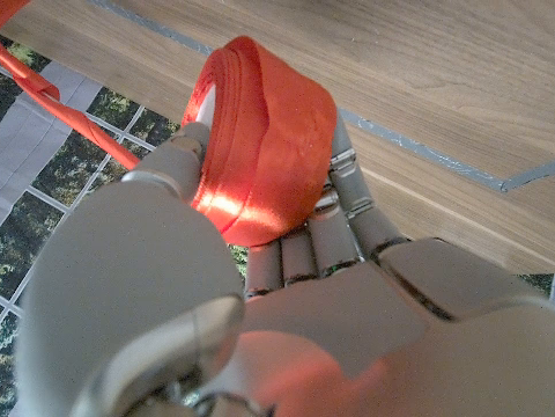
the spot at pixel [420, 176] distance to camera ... 15.5 in
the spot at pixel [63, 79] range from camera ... 24.3 in
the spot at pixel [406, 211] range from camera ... 19.6 in
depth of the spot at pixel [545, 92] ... 9.0 in
